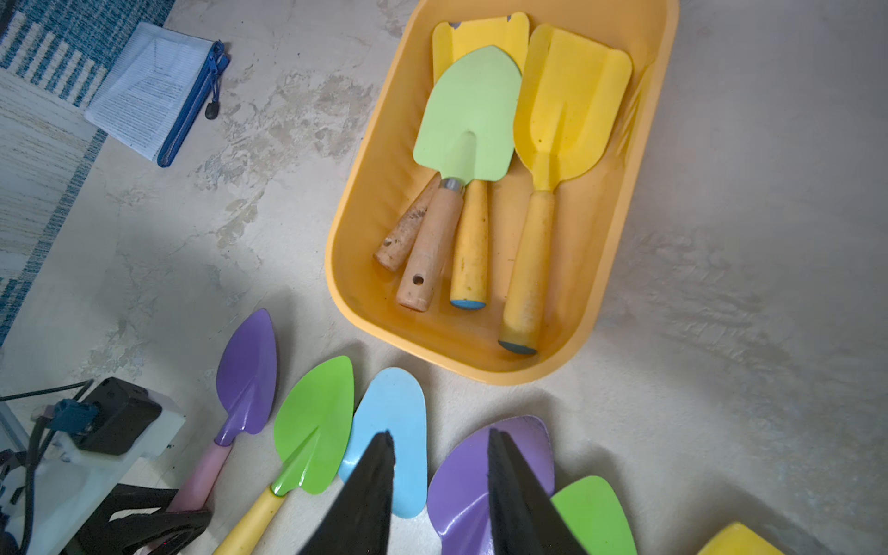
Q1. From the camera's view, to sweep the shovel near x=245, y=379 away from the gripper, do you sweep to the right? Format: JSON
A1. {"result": "no"}

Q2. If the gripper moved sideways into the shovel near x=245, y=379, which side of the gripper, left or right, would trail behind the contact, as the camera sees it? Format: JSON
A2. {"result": "right"}

